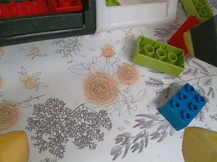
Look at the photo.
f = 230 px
<question>how far till the fingertips are even with the lime brick located at x=158, y=55</question>
<answer>0.186 metres.</answer>
<question>how far till the fingertips are even with the black bin located at x=36, y=25</question>
<answer>0.159 metres.</answer>
<question>how far till the fingertips are even with the blue brick located at x=181, y=105</question>
<answer>0.135 metres.</answer>
<question>Is the gripper more to the left than the blue brick located at x=181, y=105 is?</question>
<answer>Yes.</answer>
